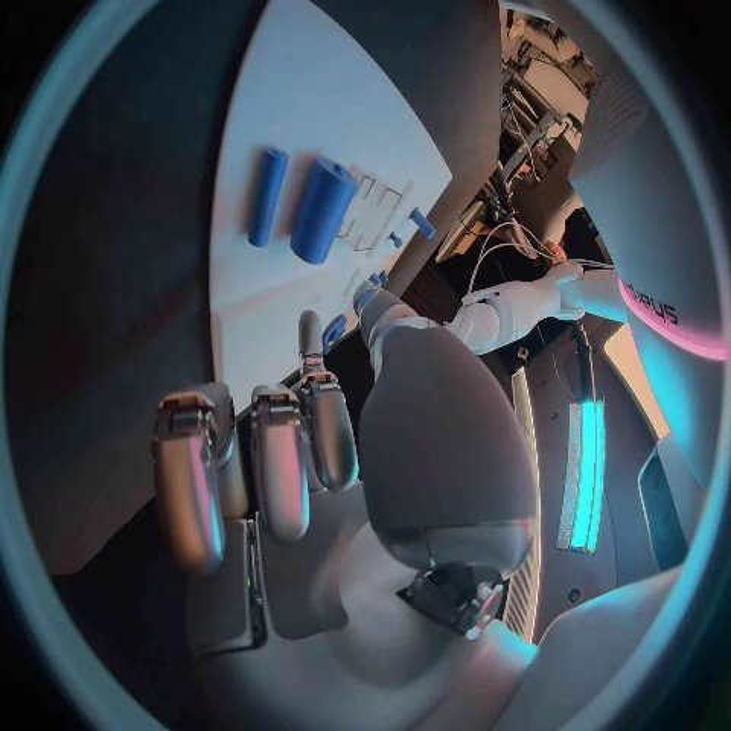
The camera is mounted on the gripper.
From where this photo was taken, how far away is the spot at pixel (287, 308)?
21.8 cm
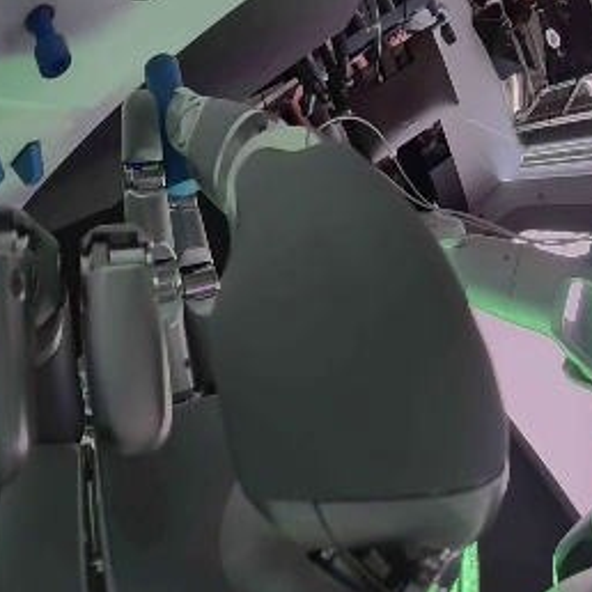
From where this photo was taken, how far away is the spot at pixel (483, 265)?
40.3 cm
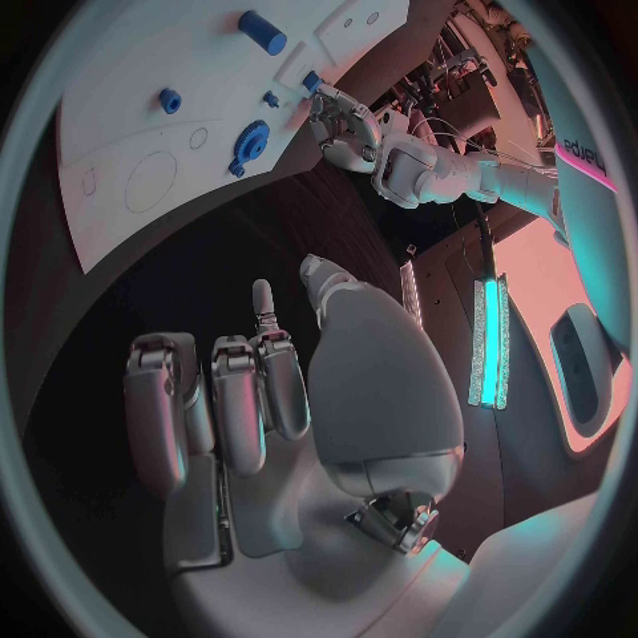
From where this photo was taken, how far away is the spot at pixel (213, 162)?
18.5 cm
